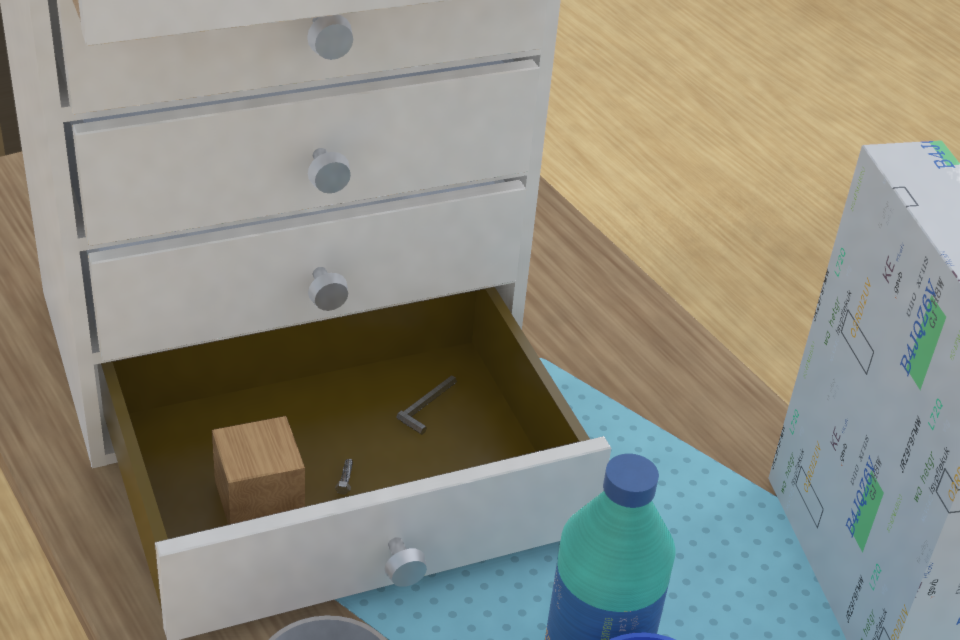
Prompt: Depth comparison between the bolt at [345, 477] and the bottle at [613, 559]: which is farther? Answer in a sentence.
Response: It's the bolt.

Prompt: Straight-line distance, the bolt at [345, 477] to the block at [258, 470]? Answer in a sentence.
Response: My estimate is 8.3 cm.

Prompt: What is the distance between the camera and the block at [258, 470]? Tell me briefly.
Response: About 100.6 cm.

Prompt: Measure the spot at [315, 581] to the hex key at [422, 404], straight line. Tell me briefly.
Response: About 20.3 cm, straight-line.

Prompt: Nearer to camera: the spot at [845, 189], or the hex key at [422, 404]? Answer in a sentence.
Response: Pretty sure it's the hex key at [422, 404].

Prompt: Report the depth value at the spot at [115, 555]. Tell me briefly.
Response: 102.6 cm, roughly.

